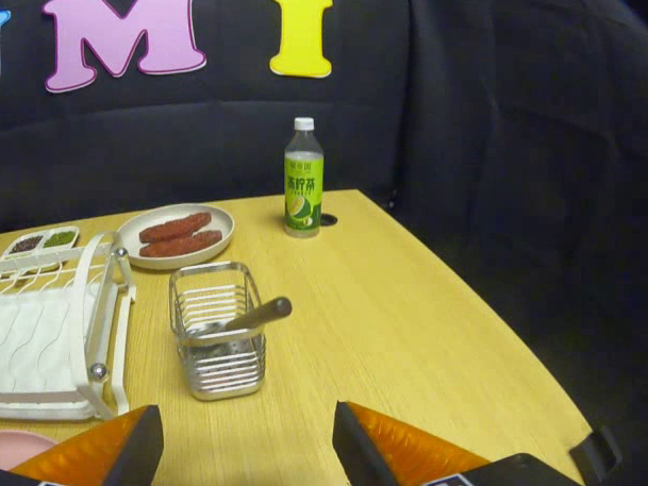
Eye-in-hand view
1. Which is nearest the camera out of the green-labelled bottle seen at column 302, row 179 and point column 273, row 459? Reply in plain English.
It looks like point column 273, row 459 is nearer.
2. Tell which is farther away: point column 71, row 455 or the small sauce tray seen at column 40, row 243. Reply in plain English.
The more distant is the small sauce tray seen at column 40, row 243.
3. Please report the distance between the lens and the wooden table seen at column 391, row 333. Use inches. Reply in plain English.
14.6 in, roughly.
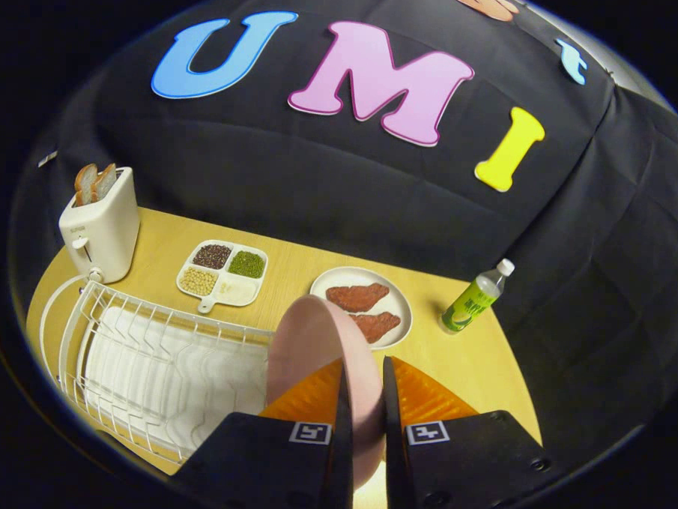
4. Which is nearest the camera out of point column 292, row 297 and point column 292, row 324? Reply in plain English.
It looks like point column 292, row 324 is nearer.
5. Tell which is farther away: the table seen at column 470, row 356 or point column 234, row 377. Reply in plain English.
The more distant is the table seen at column 470, row 356.
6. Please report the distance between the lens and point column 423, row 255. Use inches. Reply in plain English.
28.5 in, roughly.
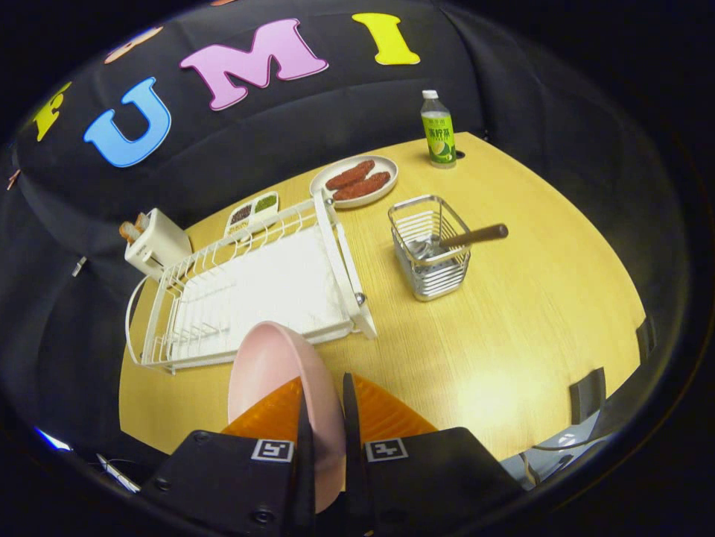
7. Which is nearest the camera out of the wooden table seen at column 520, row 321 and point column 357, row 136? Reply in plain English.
It looks like the wooden table seen at column 520, row 321 is nearer.
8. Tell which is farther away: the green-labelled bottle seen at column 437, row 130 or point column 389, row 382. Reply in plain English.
The more distant is the green-labelled bottle seen at column 437, row 130.
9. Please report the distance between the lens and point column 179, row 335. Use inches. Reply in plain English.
14.7 in, roughly.
